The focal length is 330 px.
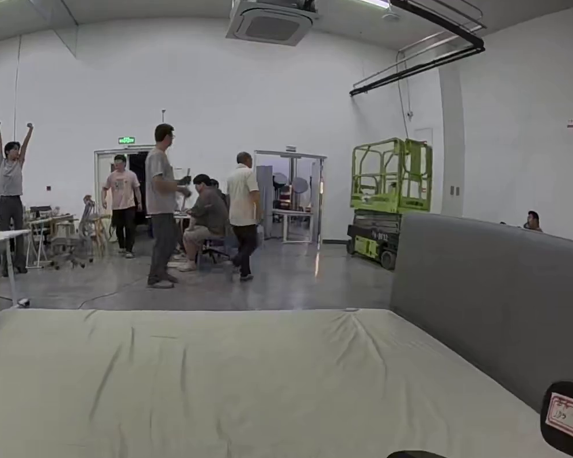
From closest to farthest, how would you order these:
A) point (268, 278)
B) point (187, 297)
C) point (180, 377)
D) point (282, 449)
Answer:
point (282, 449), point (180, 377), point (187, 297), point (268, 278)

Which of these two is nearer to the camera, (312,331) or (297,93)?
(312,331)

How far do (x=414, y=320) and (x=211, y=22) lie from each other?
25.785 ft

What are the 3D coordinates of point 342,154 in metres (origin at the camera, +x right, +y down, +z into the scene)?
(1.419, -1.831, 8.031)

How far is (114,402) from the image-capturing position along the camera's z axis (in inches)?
25.51

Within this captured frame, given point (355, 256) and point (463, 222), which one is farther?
point (355, 256)

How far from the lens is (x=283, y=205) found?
7978 mm

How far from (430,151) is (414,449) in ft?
18.274

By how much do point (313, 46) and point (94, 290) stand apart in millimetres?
7509

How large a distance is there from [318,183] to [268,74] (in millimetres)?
2817

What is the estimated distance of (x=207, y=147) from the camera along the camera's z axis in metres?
7.017

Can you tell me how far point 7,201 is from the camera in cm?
327.5

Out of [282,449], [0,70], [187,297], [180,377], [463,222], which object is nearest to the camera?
[282,449]

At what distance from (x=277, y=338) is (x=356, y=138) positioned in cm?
766.7

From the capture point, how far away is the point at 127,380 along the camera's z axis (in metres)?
0.758

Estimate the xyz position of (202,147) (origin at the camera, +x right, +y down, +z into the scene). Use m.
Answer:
(-1.759, -1.840, 6.980)

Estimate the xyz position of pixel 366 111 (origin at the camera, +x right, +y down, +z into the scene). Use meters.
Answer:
(2.144, -2.999, 8.167)

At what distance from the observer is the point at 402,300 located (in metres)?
1.561

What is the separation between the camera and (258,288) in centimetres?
384.5

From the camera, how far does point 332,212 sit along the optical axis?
806.0 cm

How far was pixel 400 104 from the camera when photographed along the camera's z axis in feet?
27.756

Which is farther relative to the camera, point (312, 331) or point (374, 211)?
point (374, 211)

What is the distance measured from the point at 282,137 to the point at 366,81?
113.62 inches
